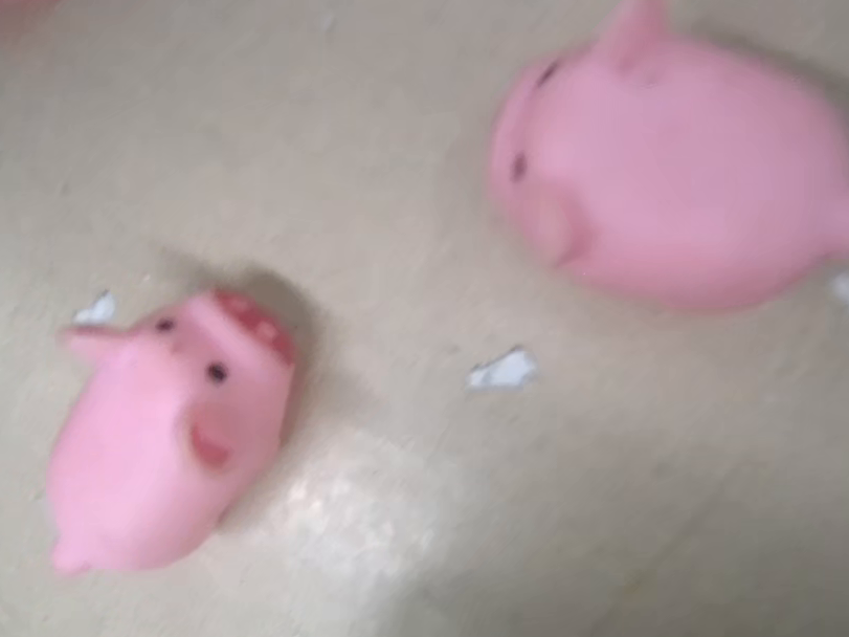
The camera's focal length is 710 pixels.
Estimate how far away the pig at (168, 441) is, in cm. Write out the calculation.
Actual size ~ 4.1 cm
Opposite edges: (152, 568), (188, 298)
Size in the image = sqrt((188 - 152)**2 + (568 - 298)**2) = 272 px
Distance from the camera = focal length * actual size / size in the image = 710 * 4.1 / 272 = 10.7 cm
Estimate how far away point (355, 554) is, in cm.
12.8
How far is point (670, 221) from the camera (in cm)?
8.7
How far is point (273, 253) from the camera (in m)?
0.127
